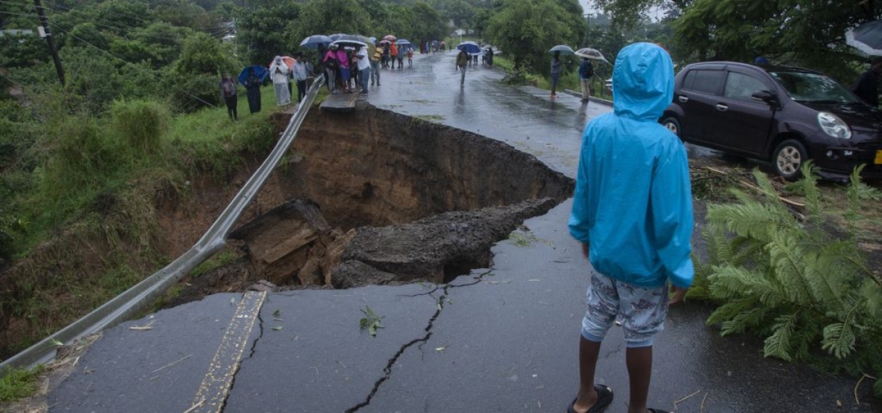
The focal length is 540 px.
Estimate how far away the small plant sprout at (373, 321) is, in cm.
403.1
